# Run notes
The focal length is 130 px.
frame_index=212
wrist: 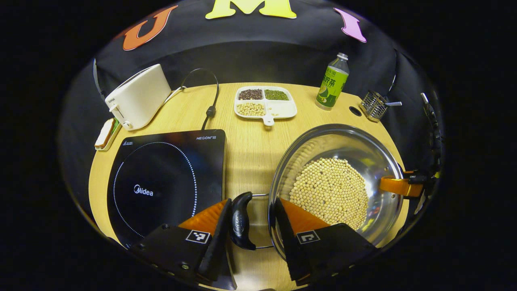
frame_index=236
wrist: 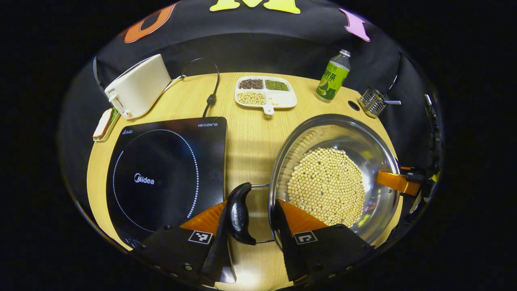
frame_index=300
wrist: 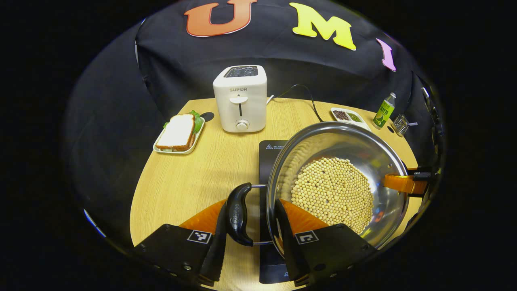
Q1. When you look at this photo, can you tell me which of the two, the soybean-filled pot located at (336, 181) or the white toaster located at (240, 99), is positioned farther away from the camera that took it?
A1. white toaster

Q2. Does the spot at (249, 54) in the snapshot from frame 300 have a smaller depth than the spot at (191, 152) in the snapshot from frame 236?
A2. Nope

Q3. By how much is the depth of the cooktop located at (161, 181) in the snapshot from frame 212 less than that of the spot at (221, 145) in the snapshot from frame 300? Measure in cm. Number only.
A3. 17.1

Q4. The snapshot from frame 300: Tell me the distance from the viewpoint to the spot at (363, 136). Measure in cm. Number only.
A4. 18.3

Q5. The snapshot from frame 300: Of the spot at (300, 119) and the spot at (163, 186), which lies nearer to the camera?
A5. spot at (163, 186)

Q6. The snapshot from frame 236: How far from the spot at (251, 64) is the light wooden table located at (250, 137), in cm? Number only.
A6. 40.2

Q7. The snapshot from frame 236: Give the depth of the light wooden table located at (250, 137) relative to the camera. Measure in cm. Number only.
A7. 25.6

